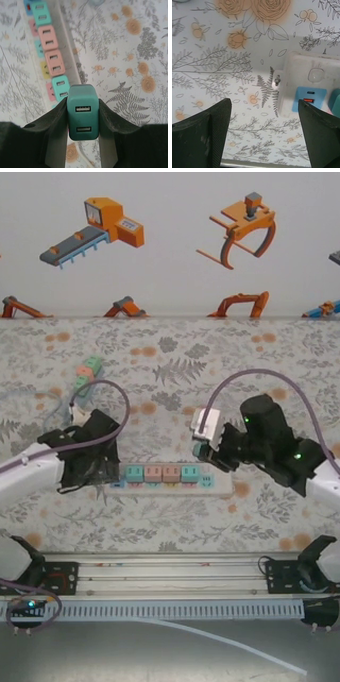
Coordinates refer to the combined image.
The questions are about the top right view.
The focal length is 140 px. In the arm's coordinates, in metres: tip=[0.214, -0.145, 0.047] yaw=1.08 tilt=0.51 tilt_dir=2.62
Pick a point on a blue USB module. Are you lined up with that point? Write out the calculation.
Blue USB module: at (310, 97)
Spot straight below the gripper: (264, 88)
Gap right in the image: about 0.051 m
Gap up in the image: about 0.001 m
Image right, in the arm's axes = (cos(yaw), sin(yaw)) = (cos(1.08), sin(1.08)) = (0.471, 0.882)
Image up, in the arm's axes = (-sin(yaw), cos(yaw)) = (-0.882, 0.471)
Move = gap right * image right + gap up * image up = 0.051 * (0.471, 0.882) + 0.001 * (-0.882, 0.471) = (0.023, 0.045) m
New position = tip + move = (0.214, -0.145) + (0.023, 0.045) = (0.237, -0.100) m
Distance to move = sqrt(0.023^2 + 0.045^2) = 0.051 m
Lined up (within 0.02 m)? 0.051 >= 0.02, so no
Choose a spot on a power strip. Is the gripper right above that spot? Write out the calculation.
Power strip: at (317, 63)
Spot straight below the gripper: (264, 88)
Gap right in the image: about 0.053 m
Gap up in the image: about 0.041 m
Image right, in the arm's axes = (cos(yaw), sin(yaw)) = (cos(1.08), sin(1.08)) = (0.471, 0.882)
Image up, in the arm's axes = (-sin(yaw), cos(yaw)) = (-0.882, 0.471)
Move = gap right * image right + gap up * image up = 0.053 * (0.471, 0.882) + 0.041 * (-0.882, 0.471) = (-0.011, 0.066) m
New position = tip + move = (0.214, -0.145) + (-0.011, 0.066) = (0.203, -0.079) m
Distance to move = sqrt((-0.011)^2 + 0.066^2) = 0.067 m
Lined up (within 0.02 m)? 0.067 >= 0.02, so no
